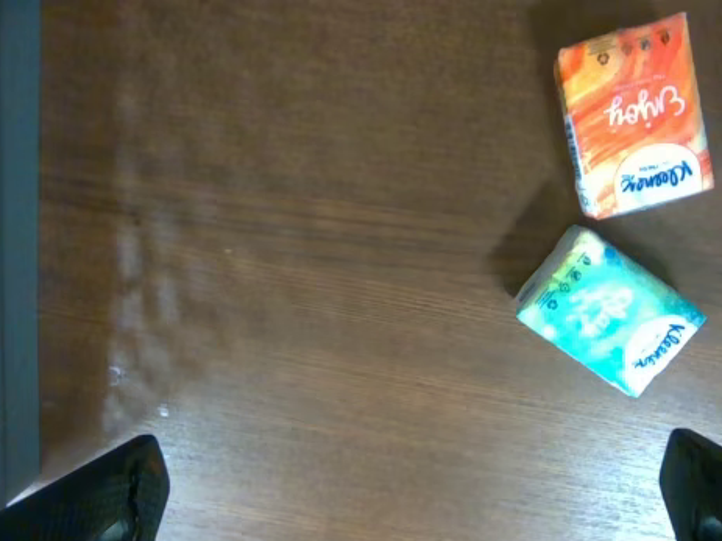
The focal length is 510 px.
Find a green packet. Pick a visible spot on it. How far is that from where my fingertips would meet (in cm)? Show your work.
Where the fingertips would meet: pixel (413, 461), depth ~ 9.5 cm
Green packet: pixel (594, 303), depth ~ 23.5 cm
Ahead = object depth - fingertip depth = 23.5 - 9.5 = 14.0 cm
Right of the fingertips ~ 8.3 cm
Down from the fingertips ~ -2.4 cm
Distance = sqrt(ahead**2 + right**2 + down**2) = sqrt(14.0**2 + 8.3**2 + (-2.4)**2) = 16.5 cm
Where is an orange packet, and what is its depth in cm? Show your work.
Pixel: (626, 78)
Opposite edges: (618, 30), (648, 207)
Size in pixels = sqrt((648 - 618)**2 + (207 - 30)**2) = 180 px
Physical size ~ 7.6 cm
Distance = focal length * physical size / size in pixels = 510 * 7.6 / 180 = 21.5 cm
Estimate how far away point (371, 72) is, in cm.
24.5
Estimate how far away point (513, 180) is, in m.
0.252
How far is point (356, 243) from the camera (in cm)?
26.6
